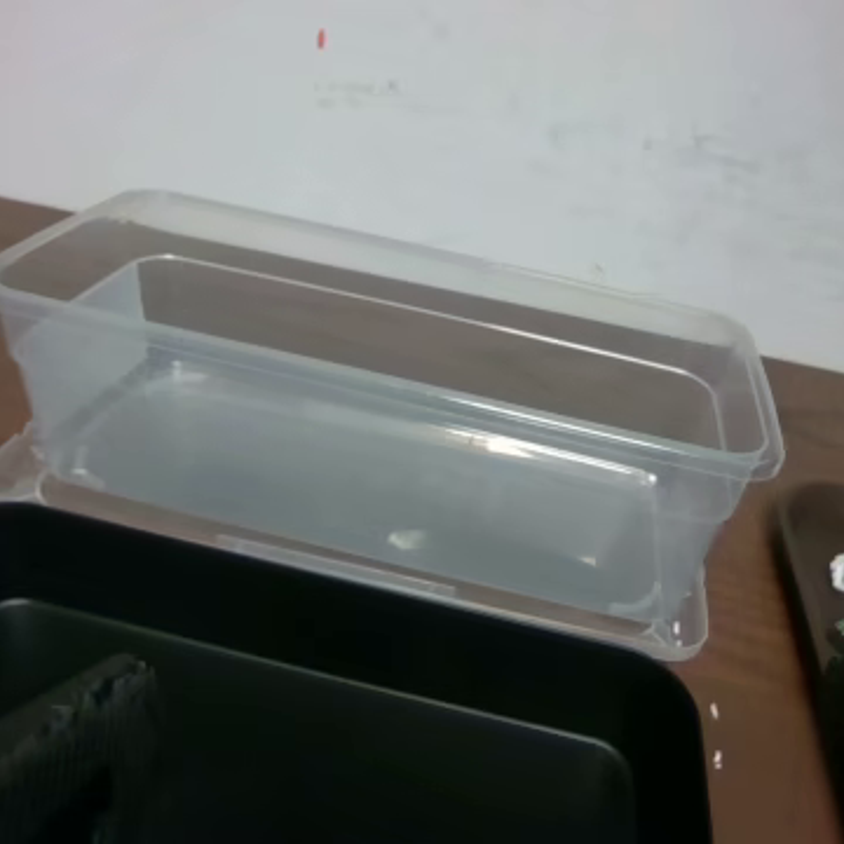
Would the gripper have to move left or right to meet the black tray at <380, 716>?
Left
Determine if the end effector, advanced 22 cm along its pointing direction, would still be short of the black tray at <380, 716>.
No
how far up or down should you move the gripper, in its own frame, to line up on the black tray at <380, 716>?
14.5 cm down
